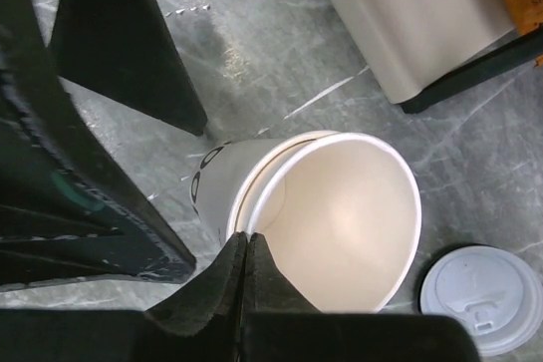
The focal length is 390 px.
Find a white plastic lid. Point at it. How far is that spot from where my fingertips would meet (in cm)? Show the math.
Where the fingertips would meet: pixel (248, 241), depth ≈ 14.9 cm
White plastic lid: pixel (481, 286), depth ≈ 32.7 cm
Ahead = object depth - fingertip depth = 32.7 - 14.9 = 17.8 cm
Right of the fingertips ≈ 18.9 cm
Down from the fingertips ≈ 6.1 cm
Distance = √(ahead² + right² + down²) = √(17.8² + 18.9² + 6.1²) = 26.7 cm
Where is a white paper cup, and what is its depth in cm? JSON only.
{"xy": [333, 203], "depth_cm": 20.1}
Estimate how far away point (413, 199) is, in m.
0.174
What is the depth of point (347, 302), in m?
0.181
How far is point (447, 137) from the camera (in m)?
0.325
